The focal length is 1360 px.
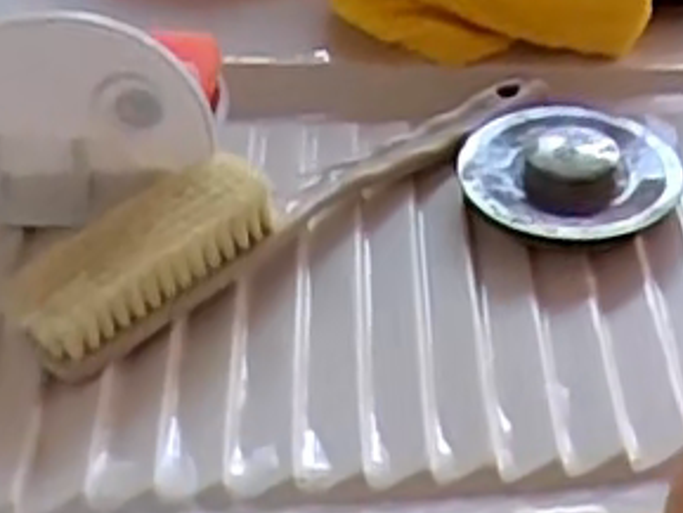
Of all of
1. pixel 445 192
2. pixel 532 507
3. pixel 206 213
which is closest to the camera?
pixel 532 507

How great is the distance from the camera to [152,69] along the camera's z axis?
473 millimetres

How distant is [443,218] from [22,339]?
162mm

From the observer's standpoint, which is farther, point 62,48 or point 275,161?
point 275,161

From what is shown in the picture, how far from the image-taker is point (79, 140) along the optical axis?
491 millimetres

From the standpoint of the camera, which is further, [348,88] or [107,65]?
[348,88]

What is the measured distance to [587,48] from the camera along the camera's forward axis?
1.894 feet

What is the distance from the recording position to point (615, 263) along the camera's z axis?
476 millimetres

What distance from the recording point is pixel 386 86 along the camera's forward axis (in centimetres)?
59.0

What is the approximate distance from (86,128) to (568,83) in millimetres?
201

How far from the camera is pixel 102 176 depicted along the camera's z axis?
495mm

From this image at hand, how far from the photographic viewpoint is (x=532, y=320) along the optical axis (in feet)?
1.537

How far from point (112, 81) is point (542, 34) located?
0.191m

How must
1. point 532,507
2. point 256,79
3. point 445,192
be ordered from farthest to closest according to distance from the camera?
point 256,79 > point 445,192 > point 532,507

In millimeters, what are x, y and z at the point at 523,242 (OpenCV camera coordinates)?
(64, -5, 482)

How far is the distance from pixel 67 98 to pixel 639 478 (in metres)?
0.236

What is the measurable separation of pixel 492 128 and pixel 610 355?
0.113 meters

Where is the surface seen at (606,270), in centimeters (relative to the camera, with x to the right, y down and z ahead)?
(9.3, 0.5, 47.7)

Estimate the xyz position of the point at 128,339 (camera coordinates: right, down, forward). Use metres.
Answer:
(-0.069, 0.026, 0.459)

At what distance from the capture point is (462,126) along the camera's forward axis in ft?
1.751

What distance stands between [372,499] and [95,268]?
12.0 centimetres

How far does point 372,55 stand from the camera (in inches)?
23.03
